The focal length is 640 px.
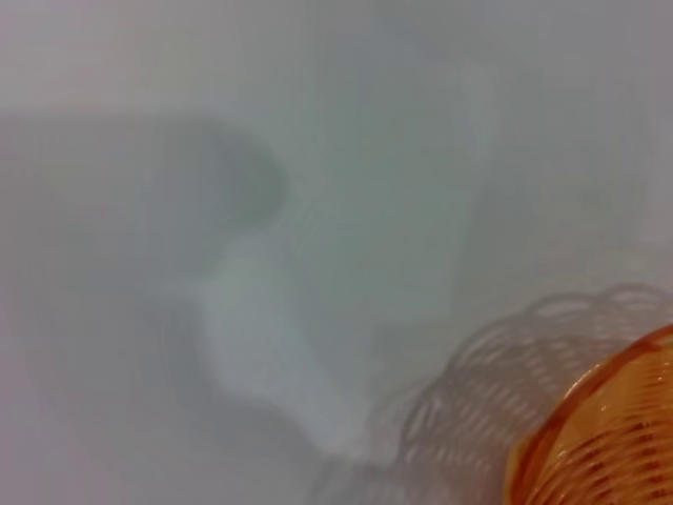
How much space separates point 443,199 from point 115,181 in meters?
0.109

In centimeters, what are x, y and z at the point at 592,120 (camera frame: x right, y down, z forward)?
(9.9, -5.1, 24.5)

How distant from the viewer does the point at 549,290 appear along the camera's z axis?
0.231 metres

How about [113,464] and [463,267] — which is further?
[463,267]

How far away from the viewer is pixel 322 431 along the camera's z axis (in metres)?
0.203

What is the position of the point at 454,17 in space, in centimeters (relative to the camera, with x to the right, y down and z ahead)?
(4.5, -8.7, 23.5)

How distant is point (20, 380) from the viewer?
18.4cm

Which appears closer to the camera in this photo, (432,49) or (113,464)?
(113,464)

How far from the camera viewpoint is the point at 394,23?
228 millimetres

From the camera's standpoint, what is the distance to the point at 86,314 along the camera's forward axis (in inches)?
7.49

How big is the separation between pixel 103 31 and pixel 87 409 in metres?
0.116

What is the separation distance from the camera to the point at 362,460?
0.205 metres

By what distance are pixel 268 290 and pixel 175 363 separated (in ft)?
0.118

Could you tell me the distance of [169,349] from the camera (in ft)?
0.639

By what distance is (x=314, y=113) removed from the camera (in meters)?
0.216

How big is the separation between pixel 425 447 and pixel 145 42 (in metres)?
0.159

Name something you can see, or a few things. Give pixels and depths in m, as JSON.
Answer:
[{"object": "basket", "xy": [610, 431], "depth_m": 0.205}]
